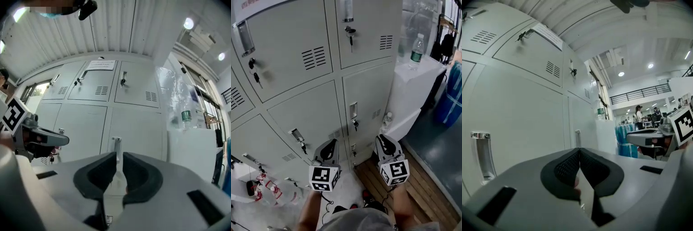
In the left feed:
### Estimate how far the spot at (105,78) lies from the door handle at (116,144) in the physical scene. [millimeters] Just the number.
388

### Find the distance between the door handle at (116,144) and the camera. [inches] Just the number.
10.9

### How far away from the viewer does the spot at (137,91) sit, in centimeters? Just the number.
36.6

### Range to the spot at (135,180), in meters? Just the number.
0.066

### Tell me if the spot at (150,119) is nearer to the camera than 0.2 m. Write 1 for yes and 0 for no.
0

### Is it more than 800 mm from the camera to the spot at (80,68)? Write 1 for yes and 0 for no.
0

